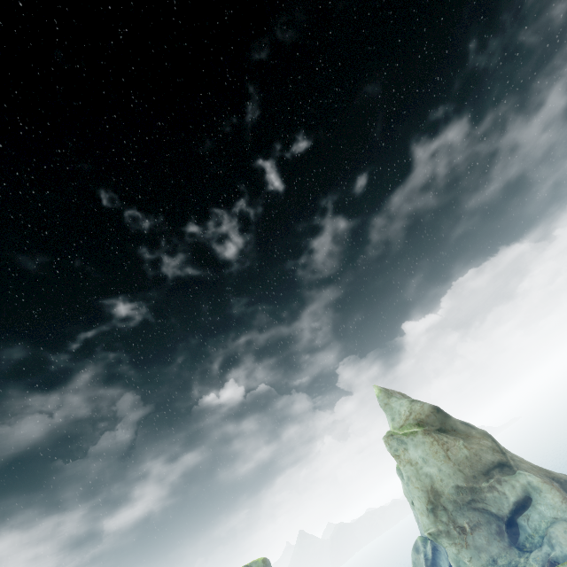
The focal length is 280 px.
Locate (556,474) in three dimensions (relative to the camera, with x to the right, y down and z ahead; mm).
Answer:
(29042, 20287, 30125)

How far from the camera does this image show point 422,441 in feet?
117

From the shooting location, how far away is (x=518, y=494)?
2906 centimetres

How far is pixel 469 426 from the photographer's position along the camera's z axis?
36.2 metres

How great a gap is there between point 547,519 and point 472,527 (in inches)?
267

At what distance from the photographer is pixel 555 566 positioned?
24.2 metres

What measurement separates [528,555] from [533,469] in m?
8.05

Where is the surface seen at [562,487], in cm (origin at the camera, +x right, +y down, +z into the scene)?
(2852, 2090, 2902)

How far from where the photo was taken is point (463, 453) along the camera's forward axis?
109ft

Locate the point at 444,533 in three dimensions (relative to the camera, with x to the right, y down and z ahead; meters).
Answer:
(17.25, 26.86, 30.42)

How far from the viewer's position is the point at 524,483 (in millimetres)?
29344

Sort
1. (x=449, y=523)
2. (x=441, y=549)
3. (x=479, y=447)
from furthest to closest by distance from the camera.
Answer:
(x=441, y=549) > (x=479, y=447) > (x=449, y=523)

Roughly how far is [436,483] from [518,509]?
7.38 m

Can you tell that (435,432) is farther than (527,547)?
Yes

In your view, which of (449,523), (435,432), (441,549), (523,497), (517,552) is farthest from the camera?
(441,549)

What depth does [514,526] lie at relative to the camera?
94.4 ft

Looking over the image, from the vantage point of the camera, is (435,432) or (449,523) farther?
(435,432)

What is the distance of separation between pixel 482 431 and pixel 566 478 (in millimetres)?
7685

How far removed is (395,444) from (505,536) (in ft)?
40.6

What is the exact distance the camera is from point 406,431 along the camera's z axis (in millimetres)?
37438

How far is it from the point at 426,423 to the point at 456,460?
5116mm

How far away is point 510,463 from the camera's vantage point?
31.7m

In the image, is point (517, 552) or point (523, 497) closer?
point (517, 552)
